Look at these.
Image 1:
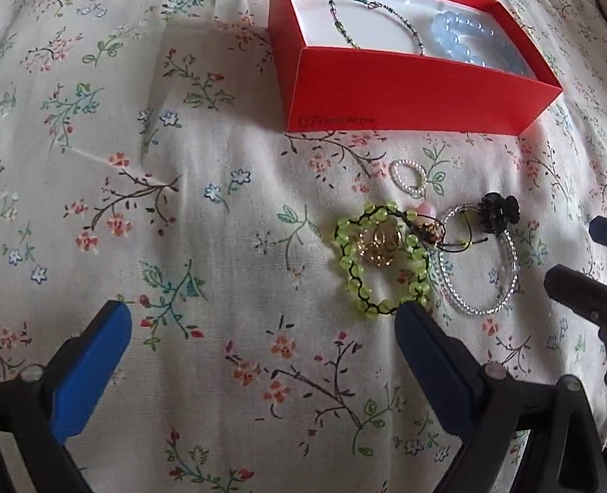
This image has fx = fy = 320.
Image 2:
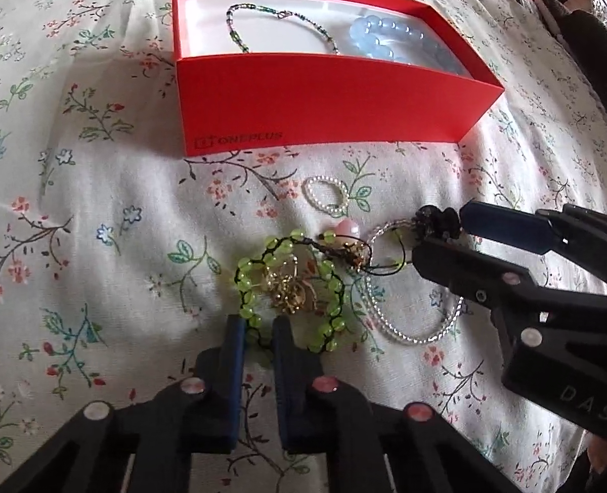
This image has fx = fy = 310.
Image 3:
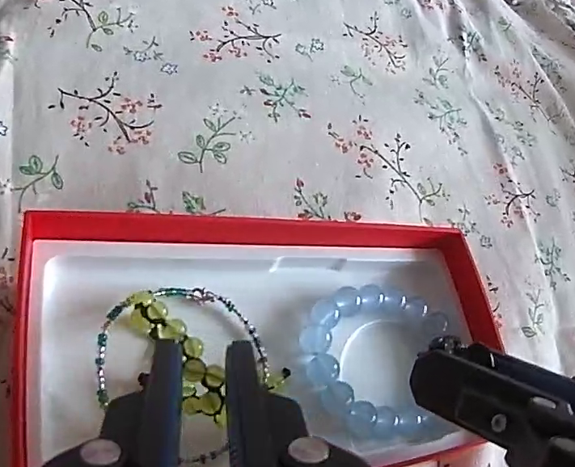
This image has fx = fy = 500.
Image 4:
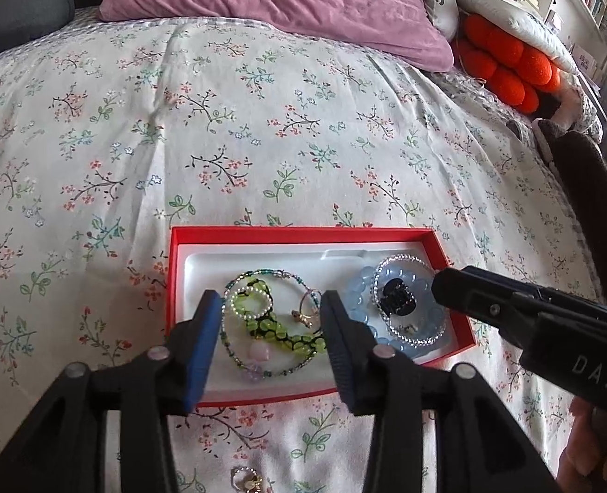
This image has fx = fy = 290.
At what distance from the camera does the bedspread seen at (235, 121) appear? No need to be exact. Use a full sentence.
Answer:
The z-distance from the camera to the bedspread seen at (235, 121) is 26cm.
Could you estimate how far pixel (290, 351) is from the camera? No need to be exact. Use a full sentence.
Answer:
Relative to the camera, pixel (290, 351) sits at a depth of 14cm.
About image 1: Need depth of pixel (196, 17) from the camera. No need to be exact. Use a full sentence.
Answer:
From where the picture was taken, pixel (196, 17) is about 17cm away.
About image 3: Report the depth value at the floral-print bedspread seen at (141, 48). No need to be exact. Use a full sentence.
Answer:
In camera coordinates, the floral-print bedspread seen at (141, 48) has a depth of 27cm.
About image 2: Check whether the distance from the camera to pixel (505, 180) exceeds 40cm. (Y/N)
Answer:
N
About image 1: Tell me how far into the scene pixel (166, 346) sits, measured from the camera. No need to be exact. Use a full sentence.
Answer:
Measured from the camera, pixel (166, 346) is 12cm away.
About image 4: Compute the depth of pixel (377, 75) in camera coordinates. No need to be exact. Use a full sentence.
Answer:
The z-distance from the camera to pixel (377, 75) is 37cm.
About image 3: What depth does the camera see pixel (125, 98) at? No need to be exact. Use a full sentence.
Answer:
From where the picture was taken, pixel (125, 98) is about 24cm away.
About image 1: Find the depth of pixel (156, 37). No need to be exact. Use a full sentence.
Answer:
The z-distance from the camera to pixel (156, 37) is 15cm.
